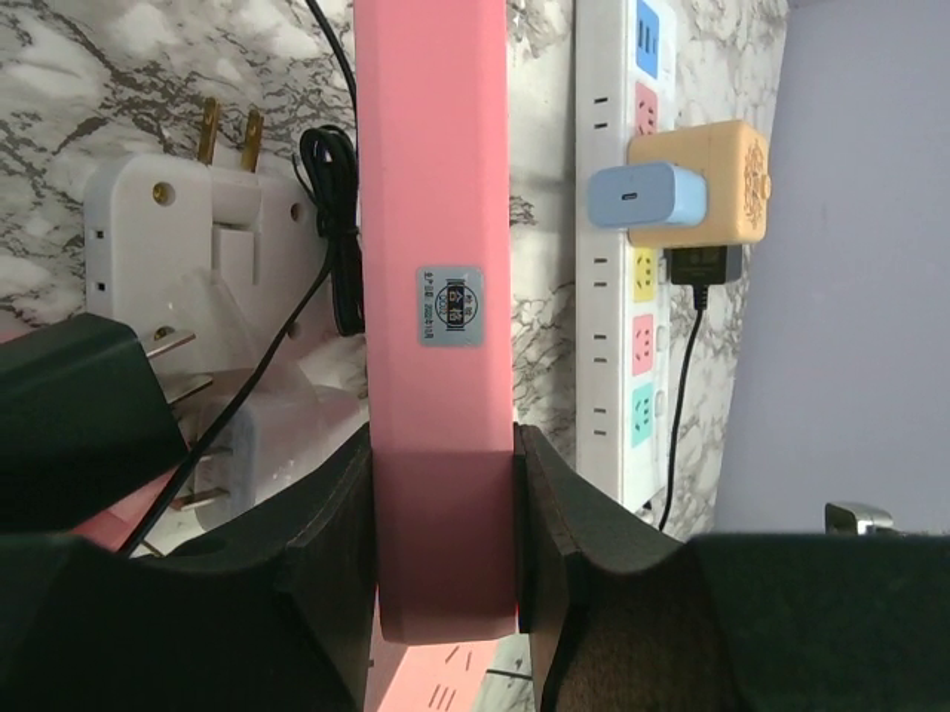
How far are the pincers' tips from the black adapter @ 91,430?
7.9 cm
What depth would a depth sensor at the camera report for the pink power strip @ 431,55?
11.2 cm
